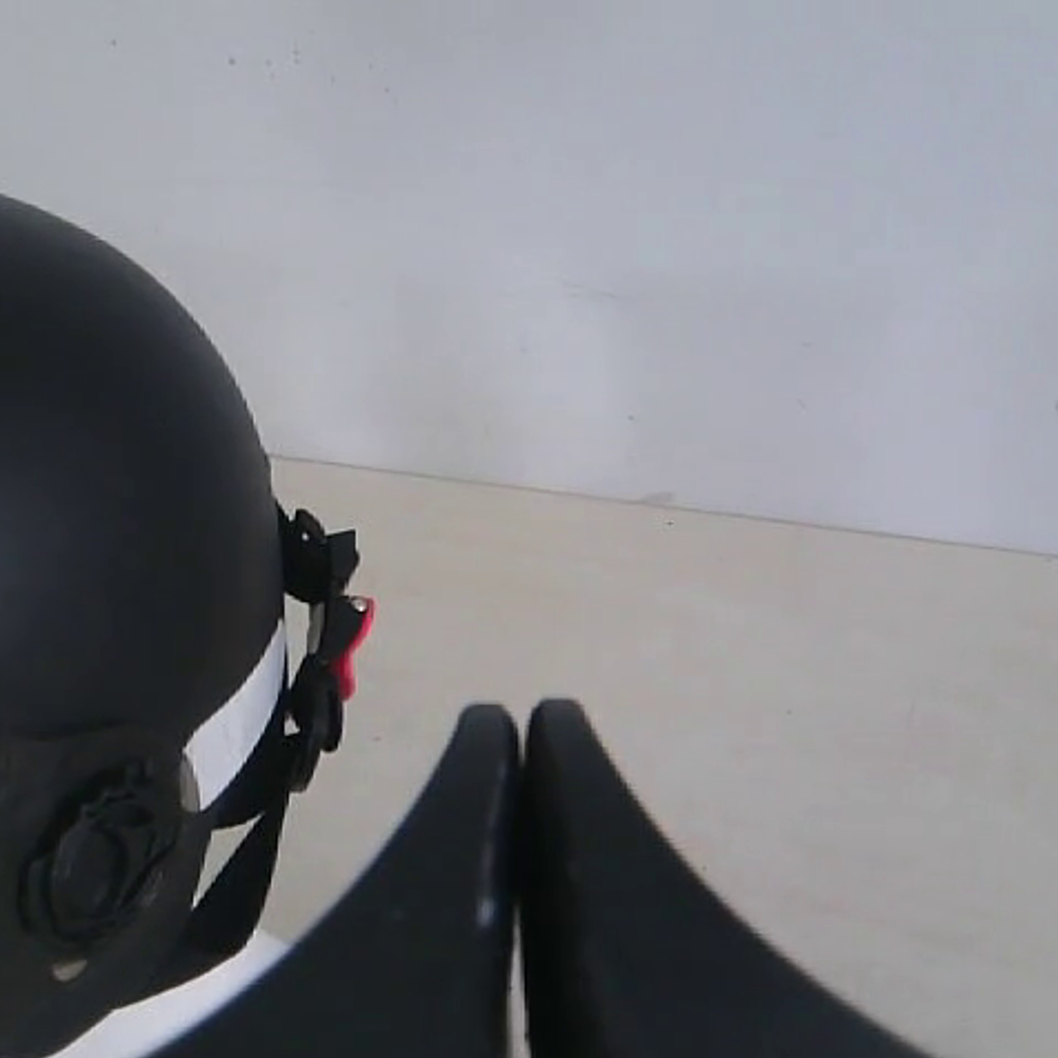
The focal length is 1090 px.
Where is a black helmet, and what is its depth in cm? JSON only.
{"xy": [65, 556], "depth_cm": 19.9}
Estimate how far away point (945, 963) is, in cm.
45.2
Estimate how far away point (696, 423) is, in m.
0.645
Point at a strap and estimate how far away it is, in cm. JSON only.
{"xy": [321, 561], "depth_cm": 31.6}
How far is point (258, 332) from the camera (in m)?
0.725
